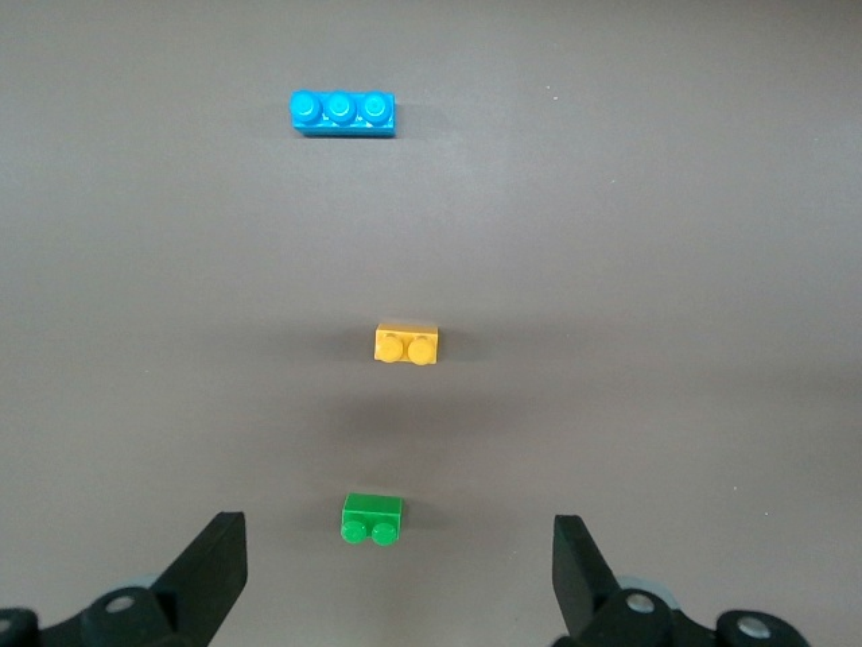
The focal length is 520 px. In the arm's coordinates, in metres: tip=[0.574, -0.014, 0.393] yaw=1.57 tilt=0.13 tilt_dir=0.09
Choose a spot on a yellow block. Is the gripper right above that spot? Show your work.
Yellow block: pixel (396, 343)
Where the gripper would land: (420, 307)
Gap right in the picture ≈ -0.024 m
Gap up in the picture ≈ -0.028 m
Picture right, in the arm's axes = (cos(yaw), sin(yaw)) = (cos(1.57), sin(1.57)) = (0.001, 1.000)
Picture up, in the arm's axes = (-sin(yaw), cos(yaw)) = (-1.000, 0.001)
Move = gap right × picture right + gap up × picture up = -0.024 × (0.001, 1.000) + (-0.028) × (-1.000, 0.001) = (0.028, -0.024) m
Target = tip + move = (0.574, -0.014) + (0.028, -0.024) = (0.602, -0.038) m
Length of the move = √(0.028² + (-0.024)²) = 0.037 m
Lined up (within 0.02 m)? 0.037 ≥ 0.02, so no
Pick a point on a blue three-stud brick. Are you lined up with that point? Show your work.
Blue three-stud brick: pixel (340, 113)
Where the gripper would land: (420, 307)
Gap right in the picture ≈ -0.068 m
Gap up in the picture ≈ 0.188 m
Picture right, in the arm's axes = (cos(yaw), sin(yaw)) = (cos(1.57), sin(1.57)) = (0.001, 1.000)
Picture up, in the arm's axes = (-sin(yaw), cos(yaw)) = (-1.000, 0.001)
Move = gap right × picture right + gap up × picture up = -0.068 × (0.001, 1.000) + 0.188 × (-1.000, 0.001) = (-0.188, -0.068) m
Target = tip + move = (0.574, -0.014) + (-0.188, -0.068) = (0.386, -0.082) m
Length of the move = √((-0.188)² + (-0.068)²) = 0.200 m
Lined up (within 0.02 m)? 0.200 ≥ 0.02, so no
